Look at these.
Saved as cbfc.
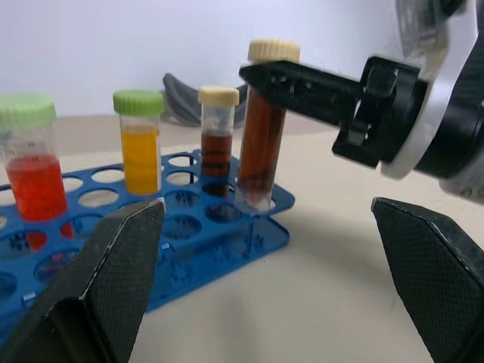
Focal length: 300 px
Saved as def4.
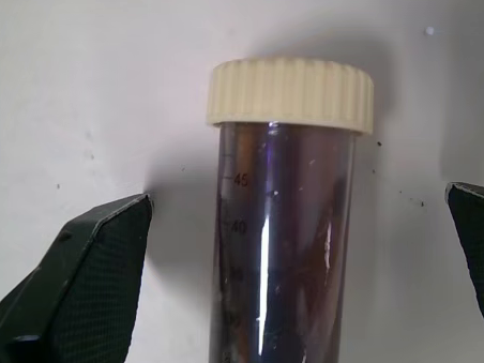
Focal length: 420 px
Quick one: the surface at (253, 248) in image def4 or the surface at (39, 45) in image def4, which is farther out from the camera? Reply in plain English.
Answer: The surface at (39, 45) in image def4 is the farther one.
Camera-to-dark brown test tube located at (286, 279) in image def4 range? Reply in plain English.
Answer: Around 0.07 meters.
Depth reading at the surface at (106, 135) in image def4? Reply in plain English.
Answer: Approximately 0.10 meters.
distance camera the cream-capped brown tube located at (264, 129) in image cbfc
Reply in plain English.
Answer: It's 0.21 meters away.
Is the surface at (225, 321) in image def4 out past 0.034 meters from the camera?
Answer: yes
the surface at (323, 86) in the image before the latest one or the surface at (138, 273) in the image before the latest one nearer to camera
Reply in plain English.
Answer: The surface at (138, 273) in the image before the latest one, I think.
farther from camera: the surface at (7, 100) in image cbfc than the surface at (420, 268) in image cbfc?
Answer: yes
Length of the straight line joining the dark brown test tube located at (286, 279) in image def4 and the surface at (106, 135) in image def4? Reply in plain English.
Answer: Roughly 0.06 meters.
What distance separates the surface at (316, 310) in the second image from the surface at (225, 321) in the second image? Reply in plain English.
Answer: Around 0.02 meters.
